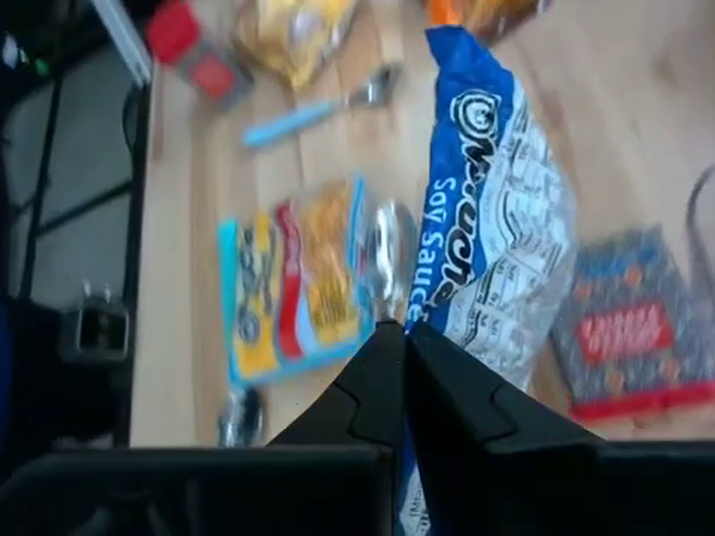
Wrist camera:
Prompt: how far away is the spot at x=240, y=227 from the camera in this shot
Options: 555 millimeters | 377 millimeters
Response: 377 millimeters

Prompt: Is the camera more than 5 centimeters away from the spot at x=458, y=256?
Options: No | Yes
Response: Yes

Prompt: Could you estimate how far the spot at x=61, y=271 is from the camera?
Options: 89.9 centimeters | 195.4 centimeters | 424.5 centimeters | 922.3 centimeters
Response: 195.4 centimeters

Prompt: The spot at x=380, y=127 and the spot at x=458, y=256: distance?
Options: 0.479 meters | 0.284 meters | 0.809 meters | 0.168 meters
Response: 0.284 meters

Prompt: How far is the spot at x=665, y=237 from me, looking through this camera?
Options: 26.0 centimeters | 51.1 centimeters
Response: 26.0 centimeters

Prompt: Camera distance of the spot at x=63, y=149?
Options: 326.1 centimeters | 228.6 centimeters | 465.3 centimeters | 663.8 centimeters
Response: 228.6 centimeters

